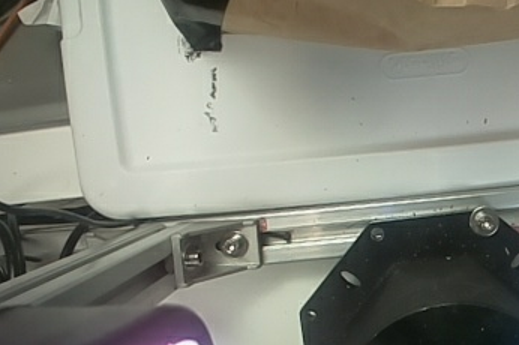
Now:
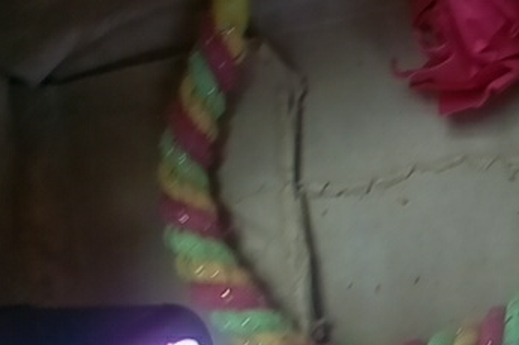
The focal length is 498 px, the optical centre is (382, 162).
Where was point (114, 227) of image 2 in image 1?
out of view
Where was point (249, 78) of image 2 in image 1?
out of view
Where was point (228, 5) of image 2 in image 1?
out of view
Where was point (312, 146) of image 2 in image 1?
out of view
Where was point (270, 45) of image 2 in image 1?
out of view
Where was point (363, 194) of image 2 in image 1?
out of view
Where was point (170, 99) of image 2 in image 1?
out of view
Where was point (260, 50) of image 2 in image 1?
out of view
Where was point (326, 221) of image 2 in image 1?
out of view
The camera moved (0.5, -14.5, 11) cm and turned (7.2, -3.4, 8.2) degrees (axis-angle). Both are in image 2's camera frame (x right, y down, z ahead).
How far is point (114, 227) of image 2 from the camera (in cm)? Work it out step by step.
Same point in image 1: out of view, so can't triangulate
Depth ≈ 18.9 cm
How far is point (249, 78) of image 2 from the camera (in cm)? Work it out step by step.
Same point in image 1: out of view, so can't triangulate
Depth ≈ 18.7 cm
